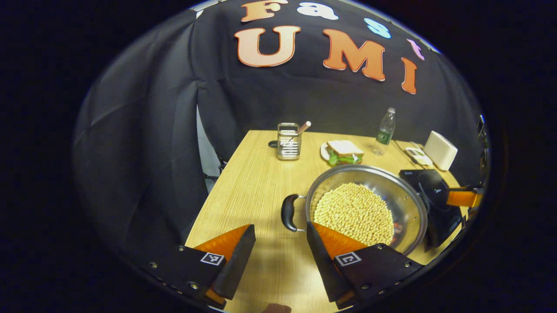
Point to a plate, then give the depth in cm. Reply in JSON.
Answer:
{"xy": [324, 152], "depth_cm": 41.7}

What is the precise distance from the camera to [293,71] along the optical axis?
53.3cm

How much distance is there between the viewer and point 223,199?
27.1 cm

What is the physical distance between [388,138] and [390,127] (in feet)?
0.153

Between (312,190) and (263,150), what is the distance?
0.275 meters

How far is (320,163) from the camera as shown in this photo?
38.6 centimetres

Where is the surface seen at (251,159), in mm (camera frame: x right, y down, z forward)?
(-78, 4, 410)

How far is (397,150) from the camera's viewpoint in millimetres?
439

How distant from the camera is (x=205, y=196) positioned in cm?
81.3

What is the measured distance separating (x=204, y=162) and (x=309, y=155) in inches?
29.14

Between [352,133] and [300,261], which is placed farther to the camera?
[352,133]

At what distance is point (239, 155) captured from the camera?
43.3 centimetres

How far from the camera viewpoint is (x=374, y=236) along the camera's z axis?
0.520ft

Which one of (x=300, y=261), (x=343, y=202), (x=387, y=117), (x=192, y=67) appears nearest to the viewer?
(x=300, y=261)

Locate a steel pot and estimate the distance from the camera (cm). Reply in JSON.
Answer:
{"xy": [370, 174], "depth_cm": 26.9}

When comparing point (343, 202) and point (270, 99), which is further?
point (270, 99)

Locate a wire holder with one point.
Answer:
(287, 141)

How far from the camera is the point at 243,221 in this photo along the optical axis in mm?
226

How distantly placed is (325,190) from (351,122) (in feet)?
1.572

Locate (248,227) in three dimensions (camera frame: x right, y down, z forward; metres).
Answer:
(-0.031, 0.083, 0.128)
